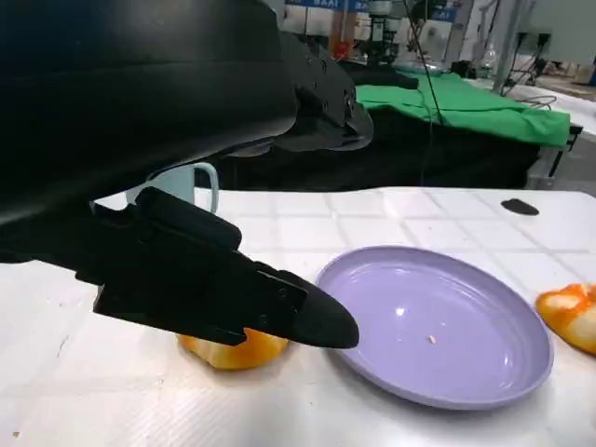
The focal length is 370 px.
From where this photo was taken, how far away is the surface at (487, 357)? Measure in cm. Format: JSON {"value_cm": 30.1}
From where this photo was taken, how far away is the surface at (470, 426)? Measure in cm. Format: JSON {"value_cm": 25.0}
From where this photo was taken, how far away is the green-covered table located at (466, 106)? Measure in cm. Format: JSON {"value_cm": 86.5}
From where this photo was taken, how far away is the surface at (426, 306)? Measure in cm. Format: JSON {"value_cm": 35.0}
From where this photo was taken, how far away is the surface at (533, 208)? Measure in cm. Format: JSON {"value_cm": 59.9}
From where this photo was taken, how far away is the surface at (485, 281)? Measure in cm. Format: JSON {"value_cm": 36.4}
